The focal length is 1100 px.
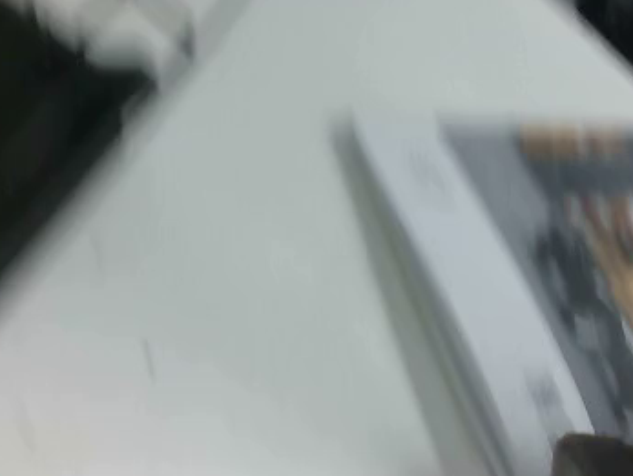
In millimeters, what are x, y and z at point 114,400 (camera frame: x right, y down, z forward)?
(-68, 55, 369)

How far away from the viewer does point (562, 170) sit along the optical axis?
0.562 meters

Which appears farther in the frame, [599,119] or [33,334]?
[599,119]

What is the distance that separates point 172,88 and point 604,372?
229 millimetres

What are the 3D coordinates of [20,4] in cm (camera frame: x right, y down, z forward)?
(-11.3, -8.9, 42.2)

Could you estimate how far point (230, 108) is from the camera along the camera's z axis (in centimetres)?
46.4

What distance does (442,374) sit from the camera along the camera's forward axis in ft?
1.510

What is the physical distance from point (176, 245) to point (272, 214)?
5.1cm

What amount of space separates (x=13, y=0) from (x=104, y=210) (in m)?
0.090

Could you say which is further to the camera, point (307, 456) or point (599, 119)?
point (599, 119)

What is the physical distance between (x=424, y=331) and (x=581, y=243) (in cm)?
11.6

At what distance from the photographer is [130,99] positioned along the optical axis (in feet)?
1.406

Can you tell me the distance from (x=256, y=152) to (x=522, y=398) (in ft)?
0.494

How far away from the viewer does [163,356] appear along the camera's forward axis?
38.8 cm

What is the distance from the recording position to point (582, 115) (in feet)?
1.978

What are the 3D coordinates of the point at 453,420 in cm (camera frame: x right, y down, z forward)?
(5.6, 7.5, 45.3)

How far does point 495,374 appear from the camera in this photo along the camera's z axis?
1.506 feet

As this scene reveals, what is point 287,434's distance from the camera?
1.322 ft

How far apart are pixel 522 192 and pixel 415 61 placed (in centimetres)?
8.3

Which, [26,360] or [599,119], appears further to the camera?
[599,119]

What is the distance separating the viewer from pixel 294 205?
0.458 m
